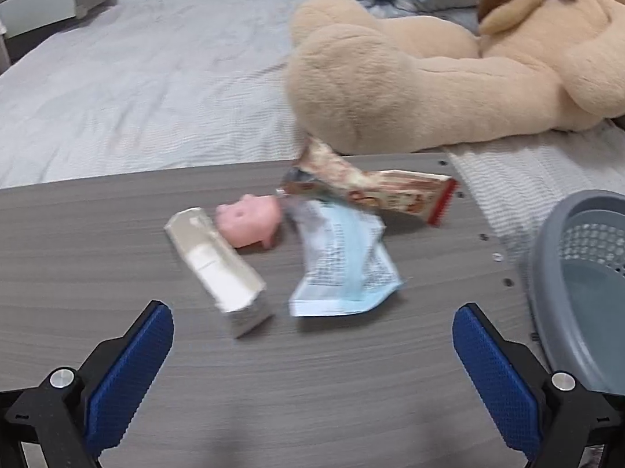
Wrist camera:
Query: Is the open white cardboard box seen at [221, 265]'s width bigger than 1.2 cm?
[a] No
[b] Yes
Result: [b] Yes
Query: Compute the depth of the large tan teddy bear seen at [516, 51] in camera coordinates.
[a] 60.2 cm
[b] 35.0 cm
Result: [a] 60.2 cm
Query: How far into the scene is the bed seen at [128, 80], counting from the camera?
[a] 69.3 cm
[b] 47.6 cm
Result: [a] 69.3 cm
Query: Which one is closer to the lens, the small pink pig toy seen at [250, 218] or the pale blue foil packet seen at [343, 265], in this image?
[a] the pale blue foil packet
[b] the small pink pig toy
Result: [a] the pale blue foil packet
